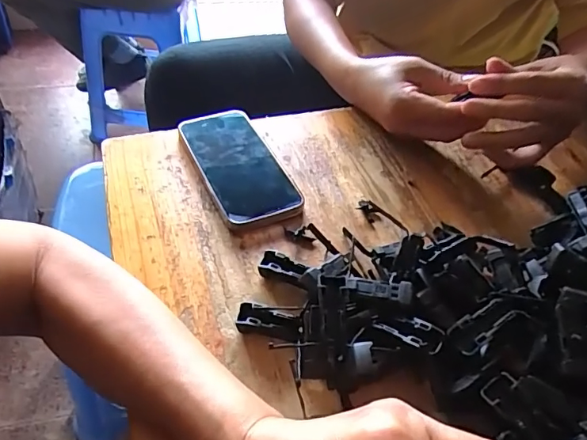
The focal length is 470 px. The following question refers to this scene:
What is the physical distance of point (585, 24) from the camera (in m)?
0.638

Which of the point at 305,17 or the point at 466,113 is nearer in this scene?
the point at 466,113

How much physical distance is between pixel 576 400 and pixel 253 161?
301 millimetres

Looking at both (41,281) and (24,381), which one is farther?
(24,381)

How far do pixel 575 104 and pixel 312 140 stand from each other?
231 millimetres

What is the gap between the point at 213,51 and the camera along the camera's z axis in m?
0.759

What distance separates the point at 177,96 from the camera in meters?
0.747

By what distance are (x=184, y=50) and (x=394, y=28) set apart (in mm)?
328

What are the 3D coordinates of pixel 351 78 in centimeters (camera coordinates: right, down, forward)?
(6.0, -14.7, 49.8)

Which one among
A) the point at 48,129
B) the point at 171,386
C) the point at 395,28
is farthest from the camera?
the point at 48,129

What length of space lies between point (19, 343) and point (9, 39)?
109.3cm

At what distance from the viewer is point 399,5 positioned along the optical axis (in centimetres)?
70.8

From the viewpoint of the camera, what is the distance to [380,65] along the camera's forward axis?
478 mm

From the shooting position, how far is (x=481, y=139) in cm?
43.4

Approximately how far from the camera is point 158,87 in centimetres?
71.8

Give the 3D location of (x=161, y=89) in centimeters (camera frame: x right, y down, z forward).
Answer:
(-20.7, -20.5, 72.7)

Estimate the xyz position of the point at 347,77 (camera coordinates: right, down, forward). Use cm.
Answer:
(5.6, -15.1, 50.7)

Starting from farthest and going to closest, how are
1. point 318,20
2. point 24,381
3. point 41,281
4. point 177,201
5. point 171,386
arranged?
point 24,381 → point 318,20 → point 177,201 → point 41,281 → point 171,386

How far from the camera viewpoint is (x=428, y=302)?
1.111 feet

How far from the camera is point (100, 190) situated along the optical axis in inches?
41.60

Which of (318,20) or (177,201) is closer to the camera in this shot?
(177,201)

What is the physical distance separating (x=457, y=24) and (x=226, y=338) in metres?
0.576

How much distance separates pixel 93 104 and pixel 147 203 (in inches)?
42.89
